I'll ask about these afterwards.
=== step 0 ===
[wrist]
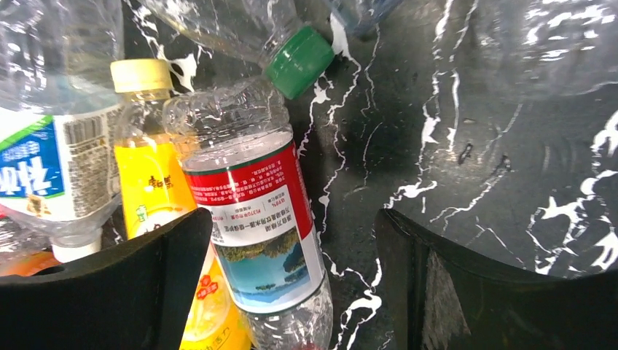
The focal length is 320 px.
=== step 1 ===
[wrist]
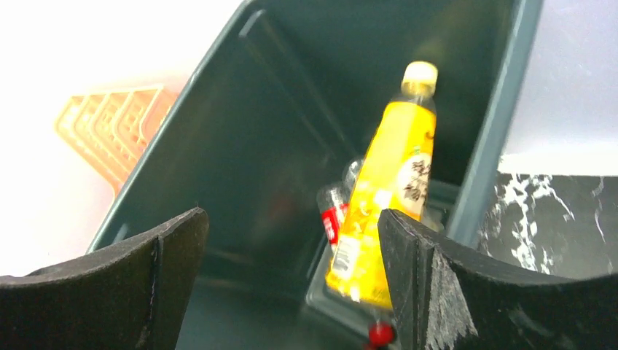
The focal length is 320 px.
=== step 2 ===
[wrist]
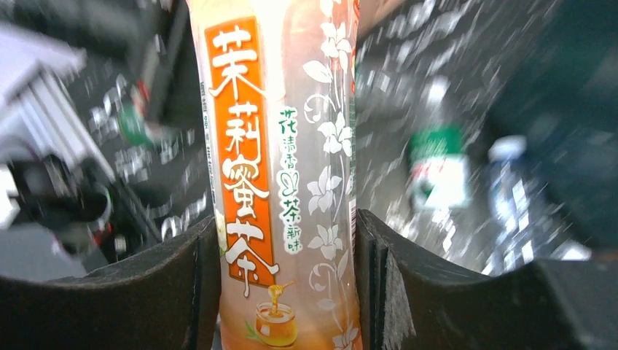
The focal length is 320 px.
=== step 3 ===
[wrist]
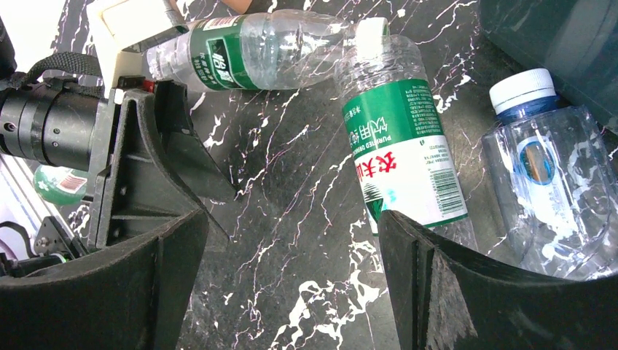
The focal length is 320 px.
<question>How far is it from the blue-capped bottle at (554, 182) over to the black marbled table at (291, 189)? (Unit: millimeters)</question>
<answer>197 mm.</answer>
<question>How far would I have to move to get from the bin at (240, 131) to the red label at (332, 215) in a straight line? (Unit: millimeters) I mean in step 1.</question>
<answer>187 mm.</answer>
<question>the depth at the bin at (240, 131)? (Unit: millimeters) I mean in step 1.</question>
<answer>360 mm.</answer>
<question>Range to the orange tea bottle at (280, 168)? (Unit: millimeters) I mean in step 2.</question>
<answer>92 mm.</answer>
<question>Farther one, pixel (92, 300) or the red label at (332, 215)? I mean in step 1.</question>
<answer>The red label at (332, 215).</answer>
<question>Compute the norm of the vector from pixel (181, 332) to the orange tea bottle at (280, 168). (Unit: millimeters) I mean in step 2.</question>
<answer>52 mm.</answer>
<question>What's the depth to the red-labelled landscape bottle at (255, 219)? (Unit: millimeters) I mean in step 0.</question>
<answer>159 mm.</answer>
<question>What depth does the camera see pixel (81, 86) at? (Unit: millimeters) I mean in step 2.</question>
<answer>574 mm.</answer>
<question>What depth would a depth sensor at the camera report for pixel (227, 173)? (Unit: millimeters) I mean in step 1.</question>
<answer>354 mm.</answer>
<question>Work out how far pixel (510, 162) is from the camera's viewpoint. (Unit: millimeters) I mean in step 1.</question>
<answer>466 mm.</answer>
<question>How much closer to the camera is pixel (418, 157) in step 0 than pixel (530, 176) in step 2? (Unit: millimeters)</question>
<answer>196 mm.</answer>
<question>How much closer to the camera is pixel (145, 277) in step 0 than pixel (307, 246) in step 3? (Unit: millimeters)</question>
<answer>197 mm.</answer>
